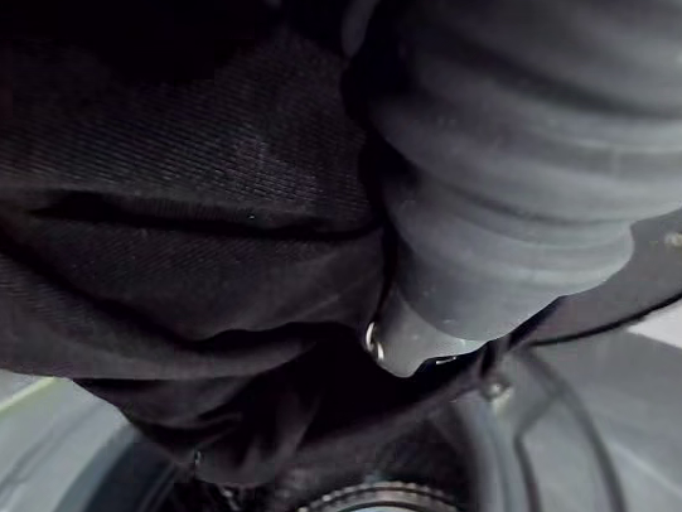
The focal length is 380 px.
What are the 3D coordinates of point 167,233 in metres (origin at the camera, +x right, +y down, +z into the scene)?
(-0.029, -0.003, 0.065)

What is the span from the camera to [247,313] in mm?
74

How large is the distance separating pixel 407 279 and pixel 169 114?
0.151ft

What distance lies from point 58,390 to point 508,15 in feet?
1.454

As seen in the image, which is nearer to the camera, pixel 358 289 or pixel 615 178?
pixel 615 178

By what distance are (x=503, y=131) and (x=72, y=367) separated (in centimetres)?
8.9

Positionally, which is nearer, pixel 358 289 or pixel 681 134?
pixel 681 134

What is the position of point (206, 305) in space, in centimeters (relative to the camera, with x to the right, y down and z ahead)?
(-2.5, 1.0, 7.2)

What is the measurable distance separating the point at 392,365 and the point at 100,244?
63 mm

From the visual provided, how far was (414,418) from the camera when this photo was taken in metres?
0.102

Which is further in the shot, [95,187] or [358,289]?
[358,289]

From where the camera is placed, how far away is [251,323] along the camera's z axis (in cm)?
7.6

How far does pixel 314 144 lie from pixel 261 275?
0.025 metres

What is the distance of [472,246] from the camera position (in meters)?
0.060

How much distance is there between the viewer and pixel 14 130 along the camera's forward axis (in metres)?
0.050

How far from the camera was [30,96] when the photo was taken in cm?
5.0

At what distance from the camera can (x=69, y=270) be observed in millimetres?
67

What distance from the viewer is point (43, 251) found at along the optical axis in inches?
2.53

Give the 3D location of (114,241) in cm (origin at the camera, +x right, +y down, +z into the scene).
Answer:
(-3.8, -0.2, 6.4)

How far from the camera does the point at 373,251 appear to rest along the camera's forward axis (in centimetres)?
7.4
